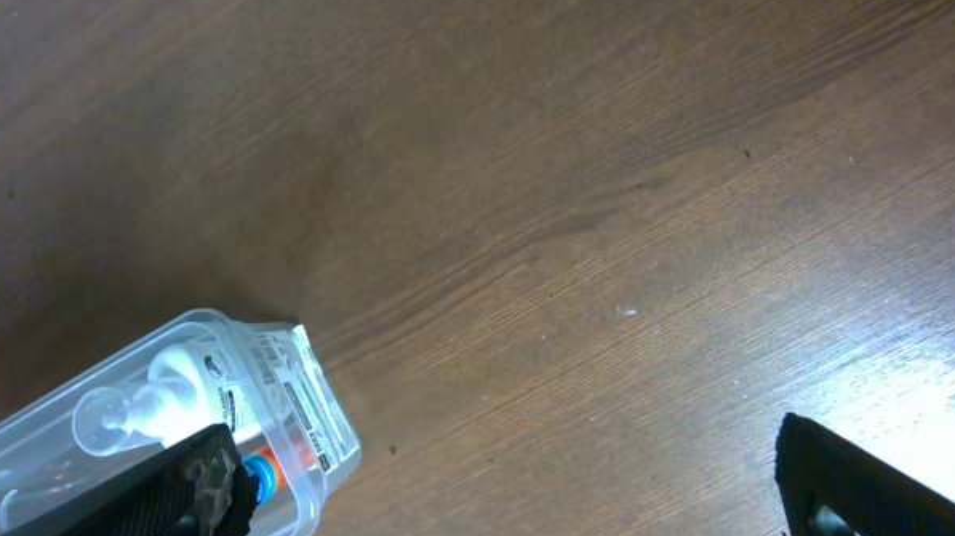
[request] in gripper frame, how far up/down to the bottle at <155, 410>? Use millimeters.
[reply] down 97 mm
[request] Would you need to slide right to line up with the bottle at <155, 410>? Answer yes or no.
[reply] no
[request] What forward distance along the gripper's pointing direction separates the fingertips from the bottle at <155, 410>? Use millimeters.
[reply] 124 mm
